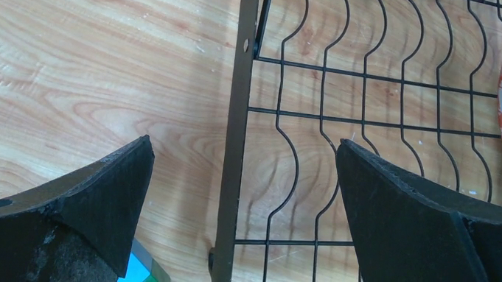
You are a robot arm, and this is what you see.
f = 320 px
Pick right or left: where is the dish rack at <368, 79> relative to the gripper jaws in the photo?
1. left
2. right
Answer: 2
i'm wondering: would 50 millimeters forward leave the fingertips short of the dish rack at <368, 79>?
1. No
2. Yes
Answer: 2
